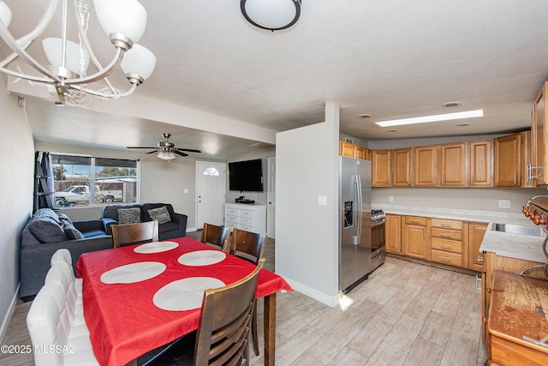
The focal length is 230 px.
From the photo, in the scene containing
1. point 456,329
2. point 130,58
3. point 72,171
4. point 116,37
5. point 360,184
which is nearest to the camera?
point 116,37

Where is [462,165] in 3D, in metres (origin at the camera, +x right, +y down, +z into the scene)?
(3.03, -0.29, 3.66)

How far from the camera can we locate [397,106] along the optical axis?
2691 millimetres

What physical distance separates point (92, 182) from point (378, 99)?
6.13 metres

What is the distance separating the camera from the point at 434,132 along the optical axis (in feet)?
12.4

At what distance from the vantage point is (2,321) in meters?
1.98

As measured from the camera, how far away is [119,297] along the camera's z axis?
1.16 meters

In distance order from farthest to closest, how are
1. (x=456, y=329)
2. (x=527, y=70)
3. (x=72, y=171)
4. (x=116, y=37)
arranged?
(x=72, y=171), (x=456, y=329), (x=527, y=70), (x=116, y=37)

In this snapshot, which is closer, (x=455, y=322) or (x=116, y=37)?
(x=116, y=37)

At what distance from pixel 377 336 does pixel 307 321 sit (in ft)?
2.07

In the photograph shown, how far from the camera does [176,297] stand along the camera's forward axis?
1.17 m

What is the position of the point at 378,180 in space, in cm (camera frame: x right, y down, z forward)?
(206, -5, 452)

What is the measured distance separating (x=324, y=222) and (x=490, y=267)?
1.44m

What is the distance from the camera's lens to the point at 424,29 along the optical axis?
4.49 feet

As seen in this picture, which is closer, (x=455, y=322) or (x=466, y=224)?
(x=455, y=322)

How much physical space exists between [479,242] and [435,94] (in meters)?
2.41

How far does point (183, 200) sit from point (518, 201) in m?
6.92

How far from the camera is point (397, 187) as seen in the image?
4523 mm

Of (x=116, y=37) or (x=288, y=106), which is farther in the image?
(x=288, y=106)

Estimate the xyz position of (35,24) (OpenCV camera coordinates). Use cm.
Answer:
(-148, -99, 142)

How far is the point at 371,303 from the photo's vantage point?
263 centimetres

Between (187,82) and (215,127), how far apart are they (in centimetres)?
105

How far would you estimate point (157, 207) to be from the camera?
17.2ft
